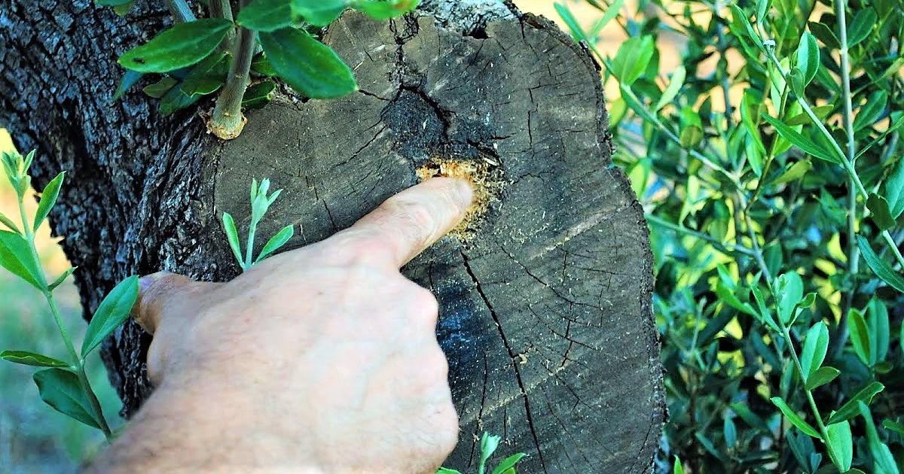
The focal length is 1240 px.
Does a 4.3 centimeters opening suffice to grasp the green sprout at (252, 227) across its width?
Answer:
yes
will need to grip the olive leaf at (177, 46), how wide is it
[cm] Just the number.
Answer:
1.6
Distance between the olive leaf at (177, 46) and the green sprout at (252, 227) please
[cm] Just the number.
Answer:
8.3
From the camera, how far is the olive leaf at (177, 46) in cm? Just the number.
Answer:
48.8
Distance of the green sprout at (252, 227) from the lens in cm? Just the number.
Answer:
52.3
